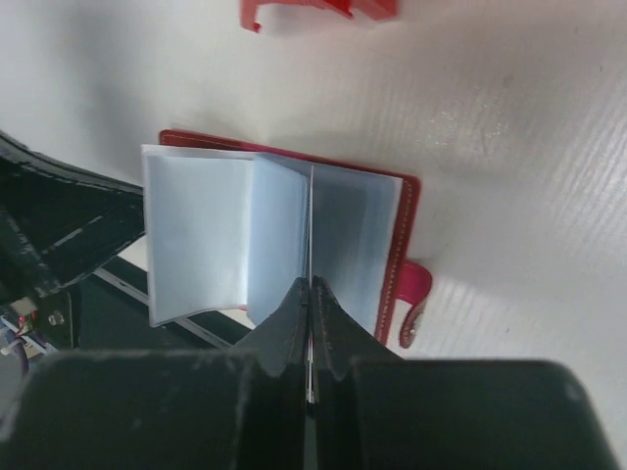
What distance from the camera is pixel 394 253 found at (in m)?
0.19

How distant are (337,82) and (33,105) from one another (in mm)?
256

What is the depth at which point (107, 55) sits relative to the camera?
24.8 centimetres

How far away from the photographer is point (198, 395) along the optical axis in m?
0.03

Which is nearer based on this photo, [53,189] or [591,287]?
[591,287]

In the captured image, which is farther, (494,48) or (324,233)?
(324,233)

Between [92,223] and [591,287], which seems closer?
[591,287]

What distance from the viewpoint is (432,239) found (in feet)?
0.59

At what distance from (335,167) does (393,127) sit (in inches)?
1.28

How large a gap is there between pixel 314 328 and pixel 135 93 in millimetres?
222

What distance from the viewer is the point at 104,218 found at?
0.21 meters

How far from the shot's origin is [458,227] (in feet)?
0.57

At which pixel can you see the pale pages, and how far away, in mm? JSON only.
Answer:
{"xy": [196, 236], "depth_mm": 206}

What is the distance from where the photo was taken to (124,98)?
251 millimetres

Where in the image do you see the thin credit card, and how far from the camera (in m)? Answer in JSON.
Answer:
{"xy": [311, 224], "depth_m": 0.172}

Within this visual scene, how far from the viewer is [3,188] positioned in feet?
0.58

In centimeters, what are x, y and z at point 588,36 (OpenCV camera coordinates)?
(9.7, -7.1, 13.6)

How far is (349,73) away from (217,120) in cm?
8.6

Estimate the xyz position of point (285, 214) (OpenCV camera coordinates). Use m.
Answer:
(-0.015, -0.011, 0.185)
